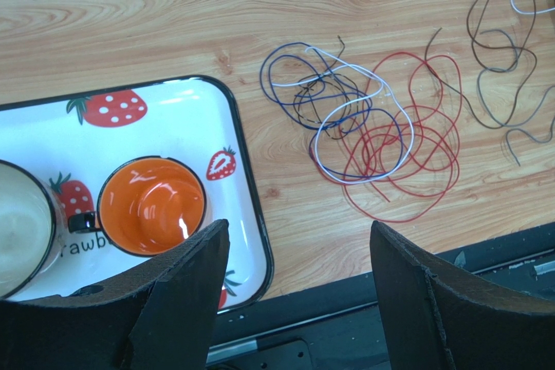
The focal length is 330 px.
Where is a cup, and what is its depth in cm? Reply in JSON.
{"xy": [149, 214], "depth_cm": 34.9}
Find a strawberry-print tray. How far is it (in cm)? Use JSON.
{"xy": [69, 136], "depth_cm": 36.2}
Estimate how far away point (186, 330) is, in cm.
9.4
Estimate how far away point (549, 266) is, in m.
0.429
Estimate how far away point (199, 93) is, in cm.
38.7
